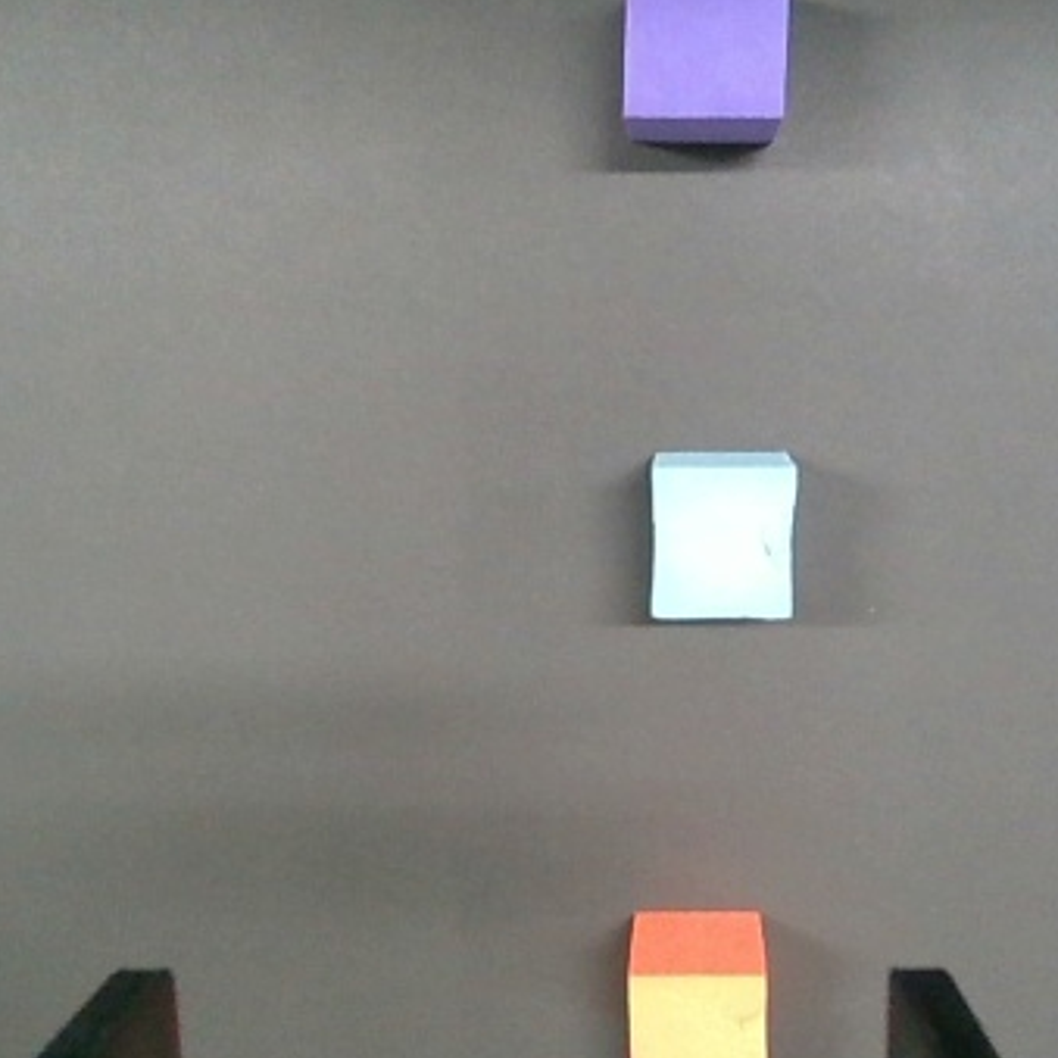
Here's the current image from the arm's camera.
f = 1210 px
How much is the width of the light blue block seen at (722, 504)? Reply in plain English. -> Something like 5.3cm.
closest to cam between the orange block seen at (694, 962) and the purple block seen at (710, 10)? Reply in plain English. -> The nearer one is the purple block.
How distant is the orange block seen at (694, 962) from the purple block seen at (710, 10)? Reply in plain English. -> About 39.0cm.
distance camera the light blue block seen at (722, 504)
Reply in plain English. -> Roughly 47.7cm.
